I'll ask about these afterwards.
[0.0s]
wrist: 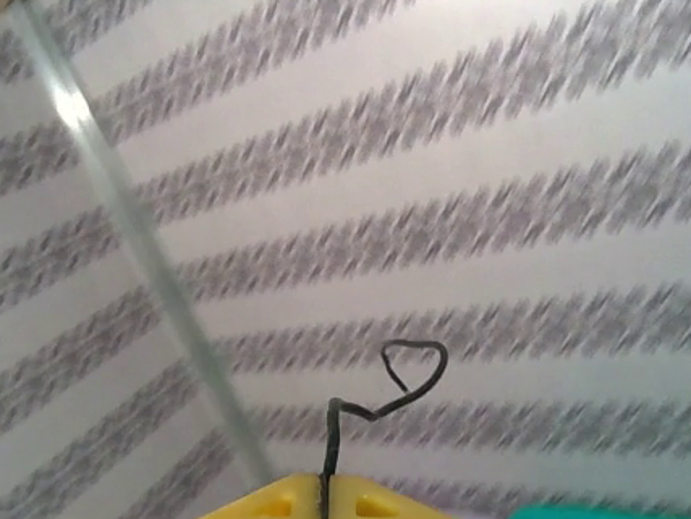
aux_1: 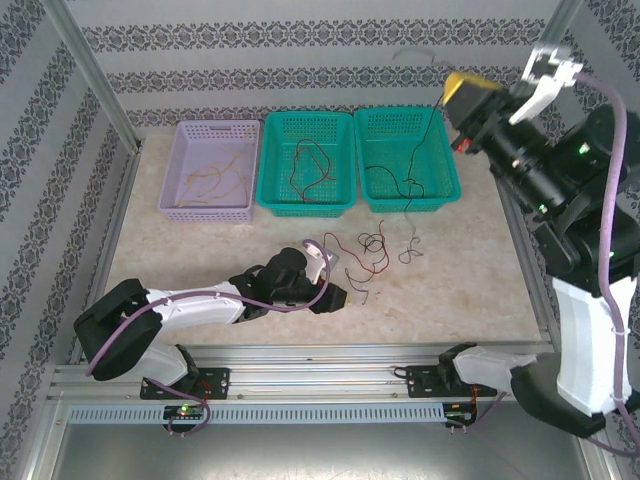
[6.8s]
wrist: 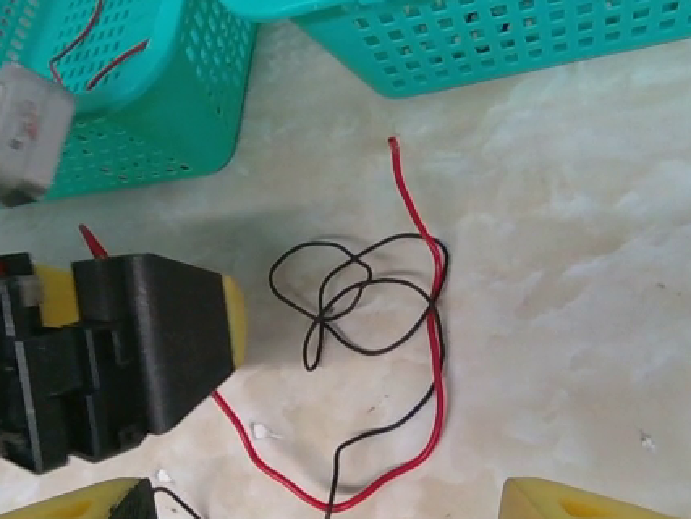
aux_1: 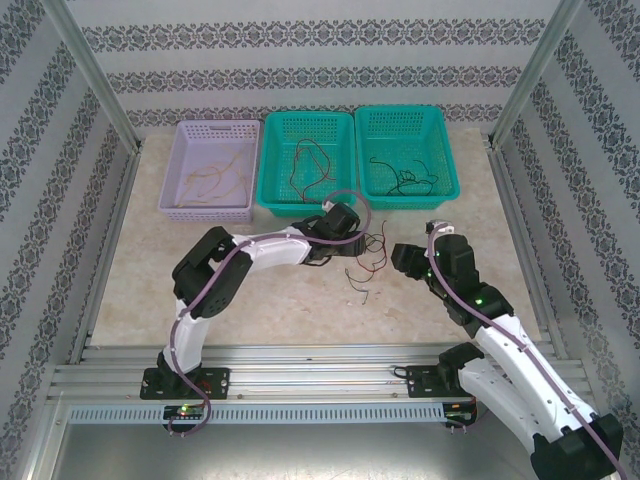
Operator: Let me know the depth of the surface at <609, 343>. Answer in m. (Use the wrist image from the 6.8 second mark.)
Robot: 0.242 metres
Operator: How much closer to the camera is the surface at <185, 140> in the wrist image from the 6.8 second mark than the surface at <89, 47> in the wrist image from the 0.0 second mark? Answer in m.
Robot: 0.554 metres
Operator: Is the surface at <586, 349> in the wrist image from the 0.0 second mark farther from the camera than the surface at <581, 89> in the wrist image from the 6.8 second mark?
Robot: yes
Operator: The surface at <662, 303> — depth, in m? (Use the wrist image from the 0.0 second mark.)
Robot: 0.621 metres
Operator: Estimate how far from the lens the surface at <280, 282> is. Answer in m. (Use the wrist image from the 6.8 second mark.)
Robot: 0.308 metres
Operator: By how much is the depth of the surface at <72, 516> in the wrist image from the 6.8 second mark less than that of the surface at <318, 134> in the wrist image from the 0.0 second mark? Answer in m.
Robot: 0.664 metres
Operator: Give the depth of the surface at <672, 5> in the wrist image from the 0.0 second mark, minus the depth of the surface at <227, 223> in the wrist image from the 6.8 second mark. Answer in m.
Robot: 0.175 metres
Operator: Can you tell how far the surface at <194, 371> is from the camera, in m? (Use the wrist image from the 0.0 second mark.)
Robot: 1.023 metres
